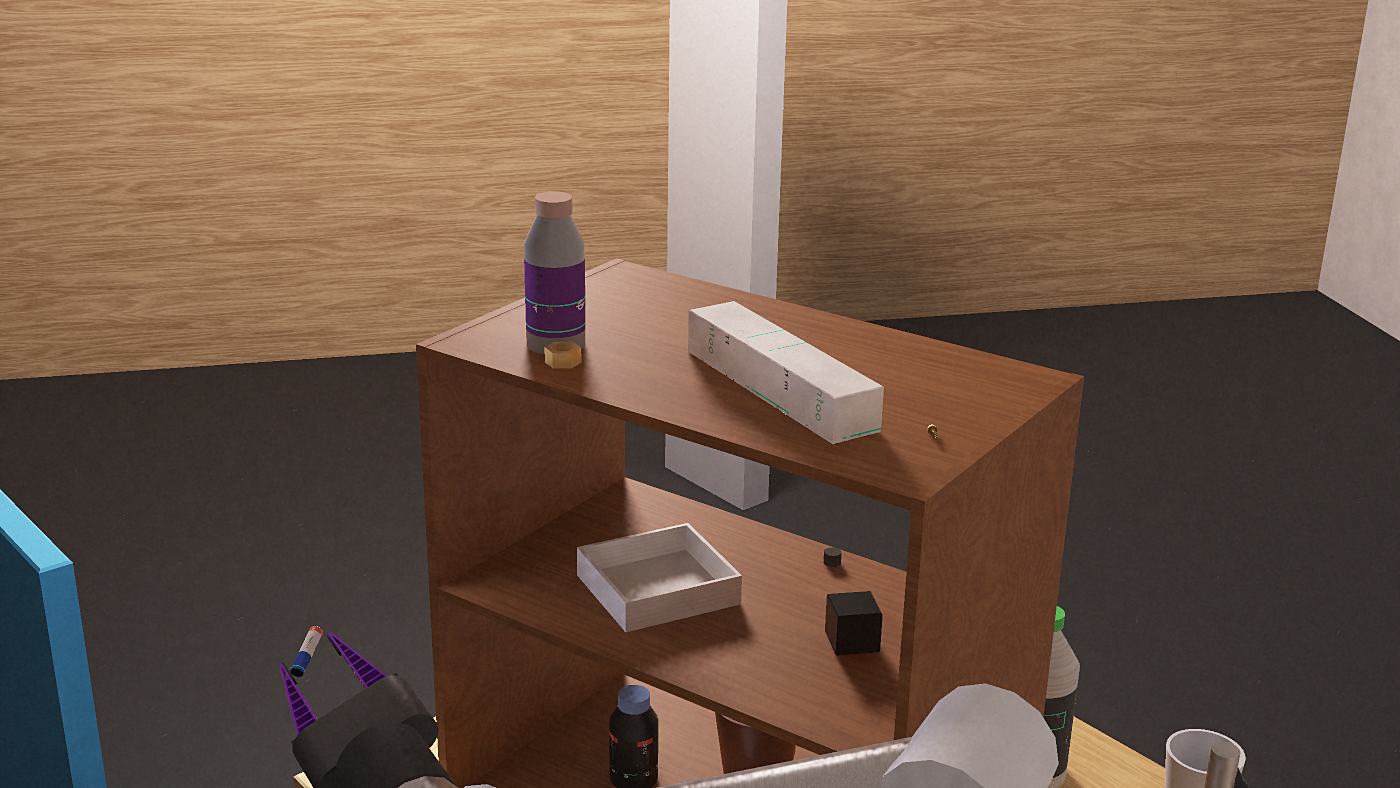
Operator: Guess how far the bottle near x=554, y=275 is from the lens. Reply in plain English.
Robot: The camera is 1.35 m from the bottle near x=554, y=275.
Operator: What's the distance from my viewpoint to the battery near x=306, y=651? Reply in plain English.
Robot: 1.30 m.
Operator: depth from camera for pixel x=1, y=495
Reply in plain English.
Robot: That's 2.45 m.
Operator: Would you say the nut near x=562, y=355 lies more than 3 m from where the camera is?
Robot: no
